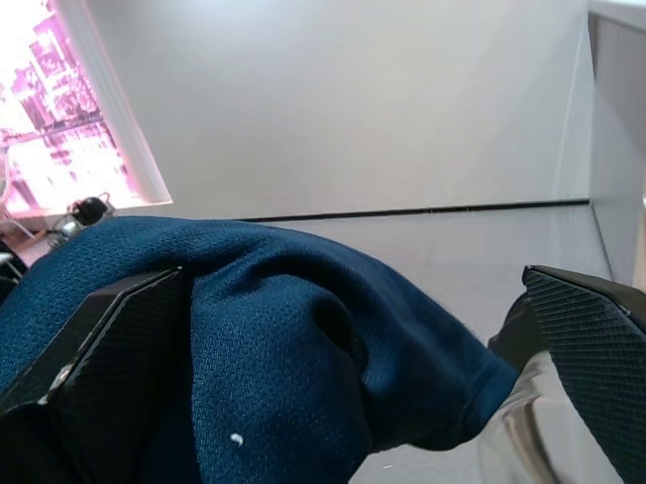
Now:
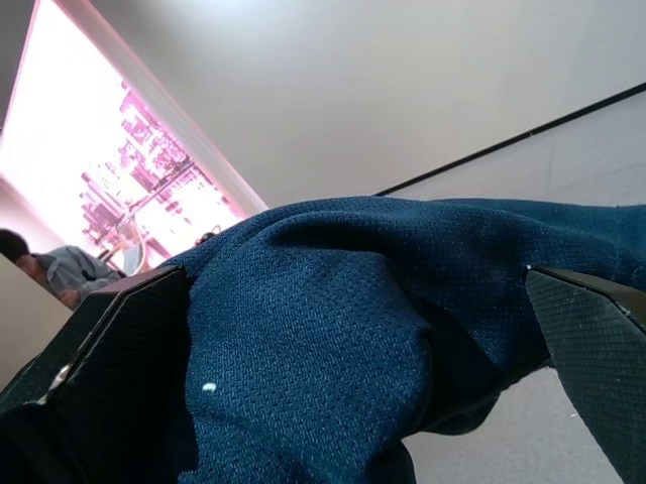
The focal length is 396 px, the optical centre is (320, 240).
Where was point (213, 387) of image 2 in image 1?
moved
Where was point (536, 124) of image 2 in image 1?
[433, 205]
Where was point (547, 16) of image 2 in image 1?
[467, 122]
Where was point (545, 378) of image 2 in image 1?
hidden
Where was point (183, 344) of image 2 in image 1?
on the gripper
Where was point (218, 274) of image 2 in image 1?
on the gripper
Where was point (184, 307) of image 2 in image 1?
on the gripper
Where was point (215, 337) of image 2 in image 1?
on the gripper
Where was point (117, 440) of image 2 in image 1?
on the gripper
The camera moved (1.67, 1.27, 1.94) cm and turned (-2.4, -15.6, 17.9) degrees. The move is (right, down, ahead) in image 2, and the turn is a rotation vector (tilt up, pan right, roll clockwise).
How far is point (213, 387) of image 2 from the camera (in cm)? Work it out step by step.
Match in image 1: it moved, so can't triangulate
Depth by eye: about 8.3 cm
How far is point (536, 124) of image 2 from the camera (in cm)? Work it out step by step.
Match in image 1: (433, 205)
Lens distortion: small
Without the rotation = (433, 205) rotated by (2.4, 15.6, -17.9) degrees = (540, 127)
Disparity in x = 540 - 536 = 4 px, too small to triangulate
Depth by eye: about 162.5 cm
